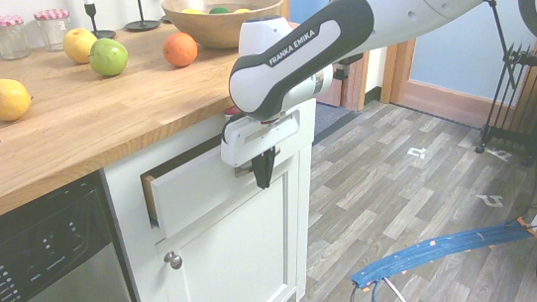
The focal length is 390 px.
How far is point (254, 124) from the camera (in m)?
0.707
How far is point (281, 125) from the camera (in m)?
0.771
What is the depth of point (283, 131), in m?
0.781
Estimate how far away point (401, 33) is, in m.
0.451
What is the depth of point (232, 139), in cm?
68.0
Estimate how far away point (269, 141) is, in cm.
75.8
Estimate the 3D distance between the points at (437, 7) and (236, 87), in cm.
28.1
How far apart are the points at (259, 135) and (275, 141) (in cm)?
5.4
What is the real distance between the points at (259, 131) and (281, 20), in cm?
20.6
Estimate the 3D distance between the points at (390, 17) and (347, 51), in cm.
6.1
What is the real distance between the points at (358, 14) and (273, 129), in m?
0.357
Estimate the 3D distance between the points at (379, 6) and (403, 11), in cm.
2.6
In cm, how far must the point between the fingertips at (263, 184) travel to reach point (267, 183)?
1.1
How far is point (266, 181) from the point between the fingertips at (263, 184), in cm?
1.9
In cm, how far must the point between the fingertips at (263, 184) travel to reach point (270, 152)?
7.9
